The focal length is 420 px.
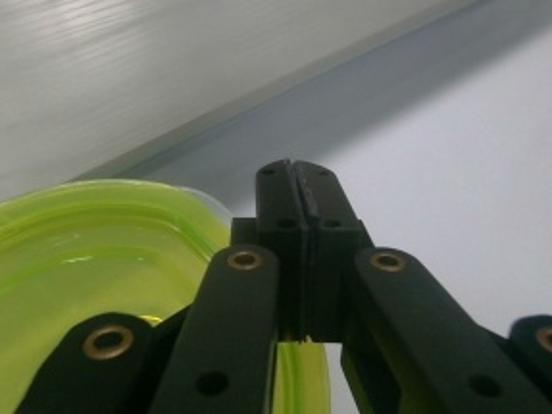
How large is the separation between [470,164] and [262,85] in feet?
0.356

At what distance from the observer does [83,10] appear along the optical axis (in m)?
0.204

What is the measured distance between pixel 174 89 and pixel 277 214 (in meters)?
0.117

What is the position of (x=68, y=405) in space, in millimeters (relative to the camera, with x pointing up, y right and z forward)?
(-24, -25, 49)

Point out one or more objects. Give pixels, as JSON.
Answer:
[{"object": "lid", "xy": [31, 287]}]

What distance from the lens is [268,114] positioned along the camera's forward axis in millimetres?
205

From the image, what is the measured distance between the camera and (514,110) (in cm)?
22.9

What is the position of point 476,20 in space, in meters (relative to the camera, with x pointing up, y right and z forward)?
(0.116, 0.124, 0.262)

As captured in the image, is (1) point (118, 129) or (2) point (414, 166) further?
(2) point (414, 166)

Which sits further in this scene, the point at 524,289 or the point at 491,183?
the point at 491,183

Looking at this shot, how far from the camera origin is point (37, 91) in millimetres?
177

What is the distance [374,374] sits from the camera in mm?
71

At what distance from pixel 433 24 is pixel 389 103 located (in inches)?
2.95

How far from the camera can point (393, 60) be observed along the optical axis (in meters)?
0.235

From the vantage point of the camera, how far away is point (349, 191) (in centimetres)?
19.0

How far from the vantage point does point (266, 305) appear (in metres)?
0.067

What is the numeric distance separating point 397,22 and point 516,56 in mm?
81

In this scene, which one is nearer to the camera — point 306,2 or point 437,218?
point 437,218
